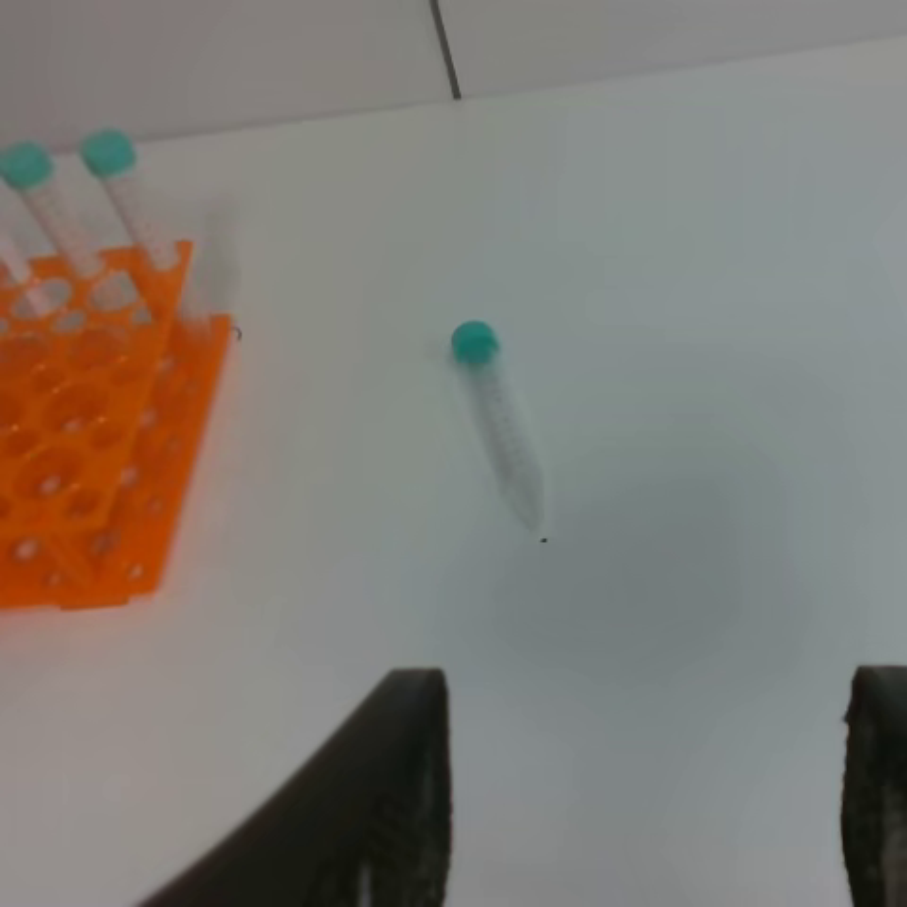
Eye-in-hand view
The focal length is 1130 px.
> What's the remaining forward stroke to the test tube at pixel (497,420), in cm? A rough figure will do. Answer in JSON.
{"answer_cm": 38}
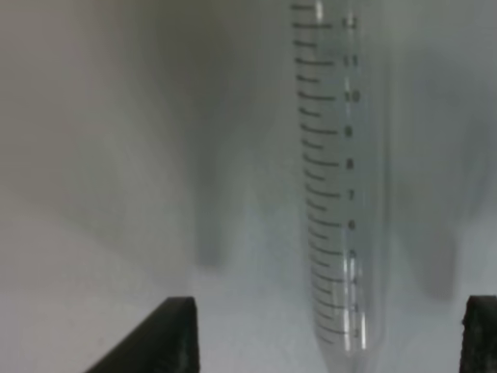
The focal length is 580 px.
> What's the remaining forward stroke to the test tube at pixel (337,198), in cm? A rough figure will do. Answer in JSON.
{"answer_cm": 2}
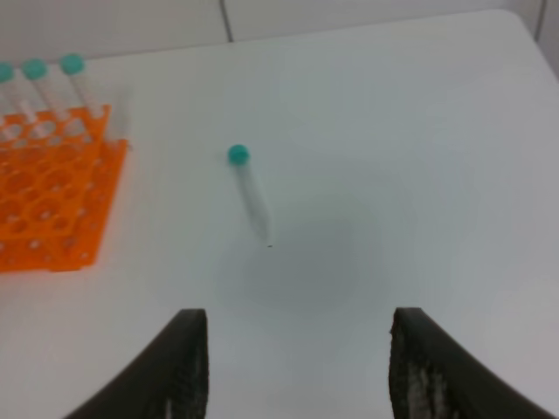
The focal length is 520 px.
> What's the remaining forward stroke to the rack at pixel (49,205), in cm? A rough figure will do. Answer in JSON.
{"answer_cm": 33}
